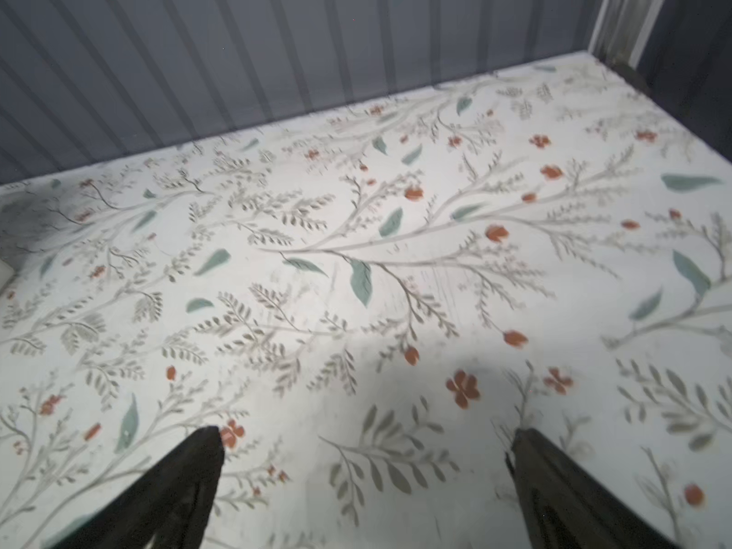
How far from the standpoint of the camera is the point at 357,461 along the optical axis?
0.15m

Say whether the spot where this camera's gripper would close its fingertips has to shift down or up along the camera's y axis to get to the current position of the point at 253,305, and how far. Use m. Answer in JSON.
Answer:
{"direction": "up", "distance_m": 0.029}

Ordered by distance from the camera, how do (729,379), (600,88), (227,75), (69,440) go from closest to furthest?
1. (729,379)
2. (69,440)
3. (600,88)
4. (227,75)

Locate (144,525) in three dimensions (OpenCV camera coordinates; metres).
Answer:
(-0.046, 0.049, 0.066)

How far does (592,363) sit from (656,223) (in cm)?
11.1

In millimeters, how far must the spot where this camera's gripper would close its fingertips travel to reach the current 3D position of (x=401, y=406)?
67

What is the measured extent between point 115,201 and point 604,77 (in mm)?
546

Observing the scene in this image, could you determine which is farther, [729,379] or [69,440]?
[69,440]

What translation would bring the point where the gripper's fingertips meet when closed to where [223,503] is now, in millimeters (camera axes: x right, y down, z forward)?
(-71, 53, 56)

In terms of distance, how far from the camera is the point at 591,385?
0.15 metres

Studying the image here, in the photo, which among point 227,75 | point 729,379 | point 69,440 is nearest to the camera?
point 729,379

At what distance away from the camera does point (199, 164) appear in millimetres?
369

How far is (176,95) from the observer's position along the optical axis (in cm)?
38.3

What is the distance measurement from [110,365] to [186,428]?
0.09m

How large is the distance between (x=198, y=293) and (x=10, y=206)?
1.244 ft

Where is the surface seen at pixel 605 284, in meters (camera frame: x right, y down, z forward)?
(0.140, 0.005, 0.177)

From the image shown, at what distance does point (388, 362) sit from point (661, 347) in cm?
13.8

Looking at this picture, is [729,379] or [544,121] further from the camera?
[544,121]

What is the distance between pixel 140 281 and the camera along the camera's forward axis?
0.866ft

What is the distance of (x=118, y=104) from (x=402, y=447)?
1.629 feet

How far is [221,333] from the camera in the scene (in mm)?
211

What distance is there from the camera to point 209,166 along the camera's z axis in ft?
1.18

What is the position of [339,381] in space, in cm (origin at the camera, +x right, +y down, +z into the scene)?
(-1.5, 5.6, 17.4)

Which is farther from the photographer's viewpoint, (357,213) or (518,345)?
(357,213)

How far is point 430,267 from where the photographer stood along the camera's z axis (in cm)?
20.7

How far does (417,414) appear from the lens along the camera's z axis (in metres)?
0.15

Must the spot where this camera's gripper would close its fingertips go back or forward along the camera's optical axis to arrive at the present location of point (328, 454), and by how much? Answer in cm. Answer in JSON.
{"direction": "forward", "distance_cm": 5.8}
